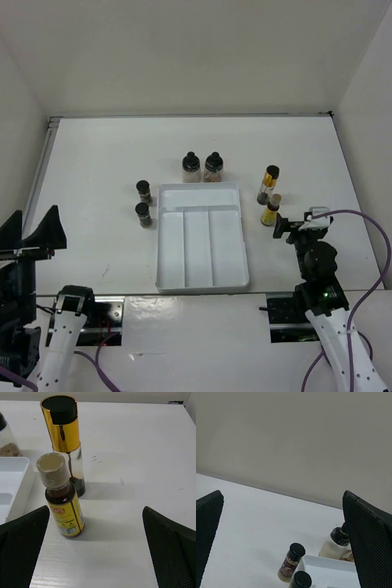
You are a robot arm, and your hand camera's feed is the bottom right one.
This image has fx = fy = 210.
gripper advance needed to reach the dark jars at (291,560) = 0.068 m.
